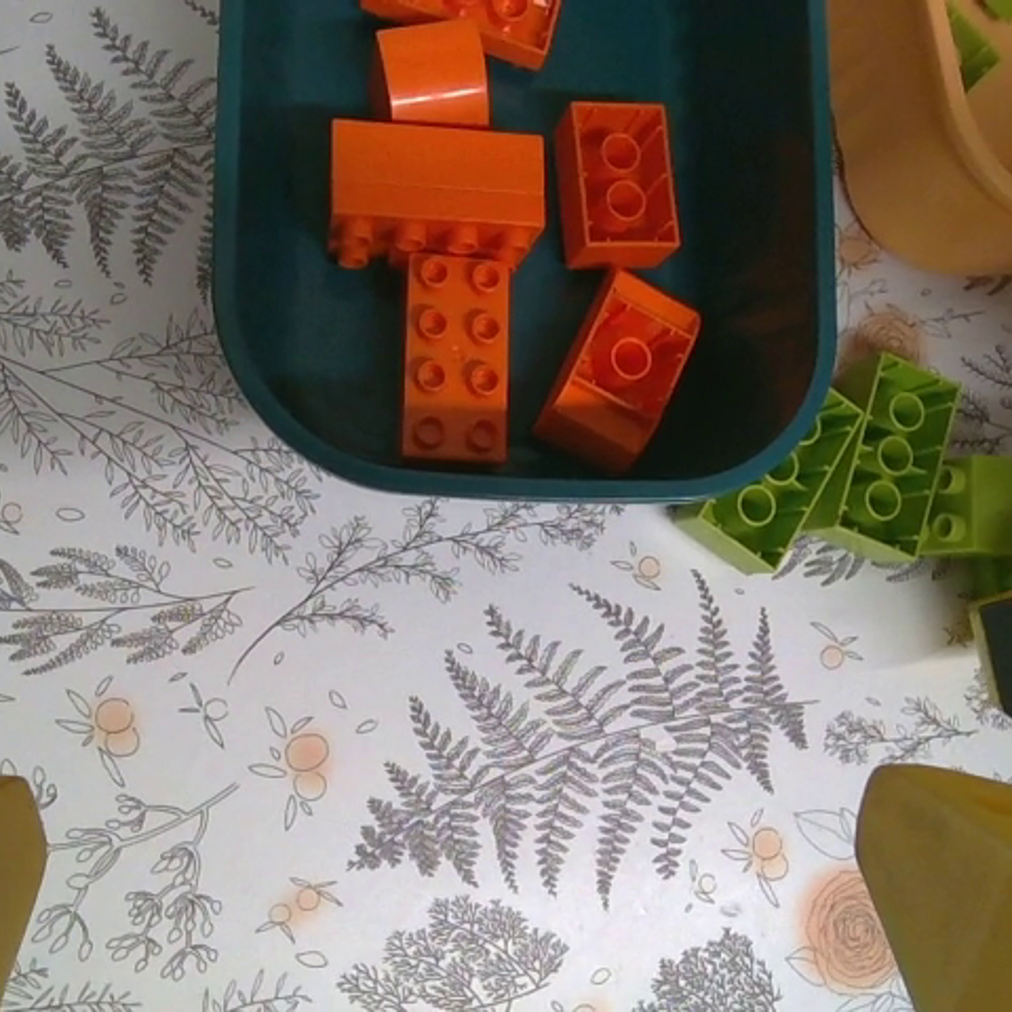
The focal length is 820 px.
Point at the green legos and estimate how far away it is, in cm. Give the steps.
Location: (869, 475)
Endpoints: (856, 553), (904, 361)
Size in pixels = √((904 − 856)² + (553 − 361)²) = 198 px
Real size ≈ 6.7 cm
Distance from the camera = focal length × real size ÷ size in pixels = 820 × 6.7 ÷ 198 = 27.7 cm
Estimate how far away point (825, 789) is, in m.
0.277
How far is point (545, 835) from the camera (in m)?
0.259
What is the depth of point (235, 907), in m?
0.242
